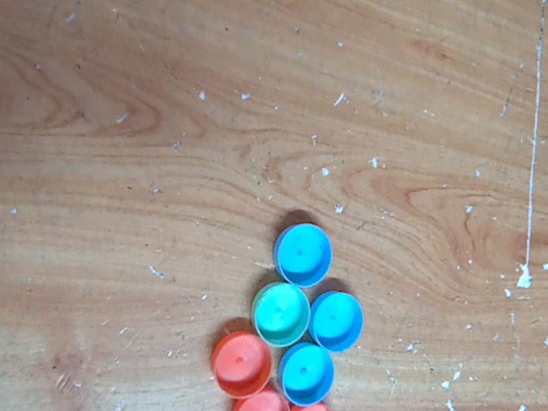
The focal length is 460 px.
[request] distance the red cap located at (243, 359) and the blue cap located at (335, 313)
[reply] I'd say 4.8 cm.
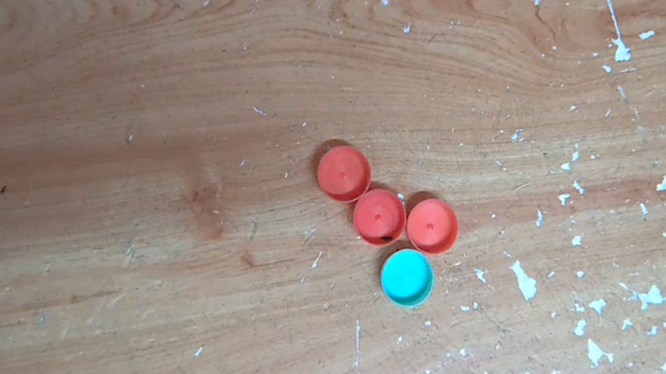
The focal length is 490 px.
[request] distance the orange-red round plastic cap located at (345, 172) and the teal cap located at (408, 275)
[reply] I'd say 5.8 cm.
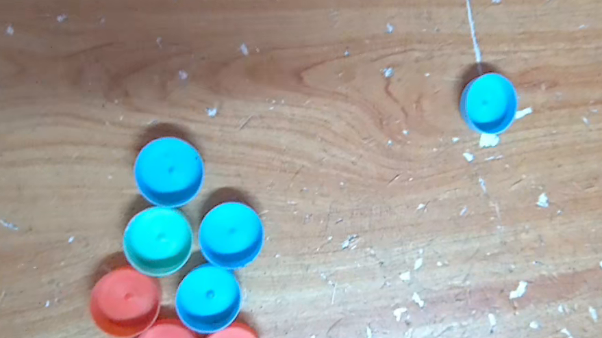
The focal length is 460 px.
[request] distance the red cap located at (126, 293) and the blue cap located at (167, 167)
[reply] I'd say 5.2 cm.
